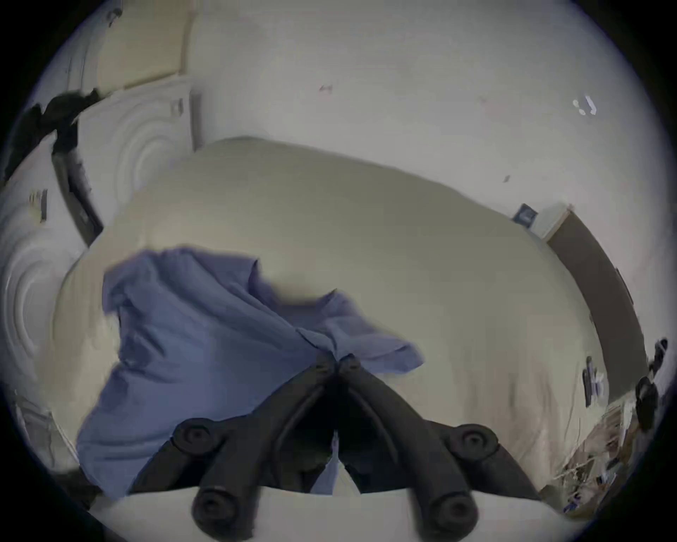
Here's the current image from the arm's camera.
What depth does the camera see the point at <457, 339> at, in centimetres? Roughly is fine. 29 centimetres
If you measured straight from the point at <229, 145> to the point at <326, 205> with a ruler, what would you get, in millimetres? 579 millimetres
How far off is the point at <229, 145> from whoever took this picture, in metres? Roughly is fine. 0.63 metres
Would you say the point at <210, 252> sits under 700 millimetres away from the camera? Yep
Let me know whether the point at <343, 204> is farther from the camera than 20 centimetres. Yep
